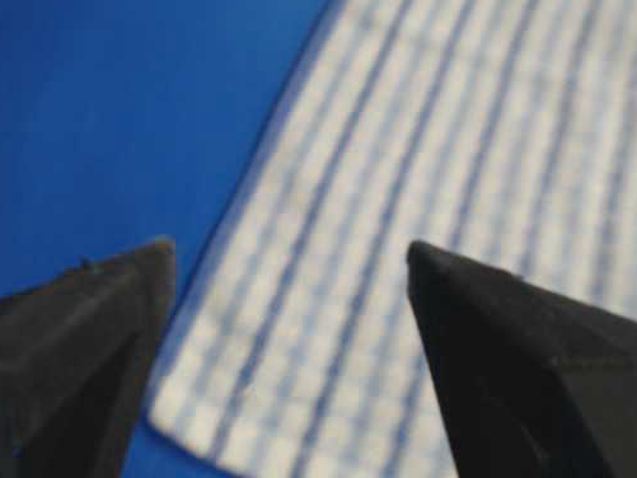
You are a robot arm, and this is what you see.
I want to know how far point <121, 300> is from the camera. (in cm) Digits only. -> 12.8
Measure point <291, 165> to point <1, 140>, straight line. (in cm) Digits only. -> 12.3
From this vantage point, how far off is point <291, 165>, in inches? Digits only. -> 13.3
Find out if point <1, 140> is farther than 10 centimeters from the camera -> yes
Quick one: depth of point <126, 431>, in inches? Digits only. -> 5.3
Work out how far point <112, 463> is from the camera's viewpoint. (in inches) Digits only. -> 5.1
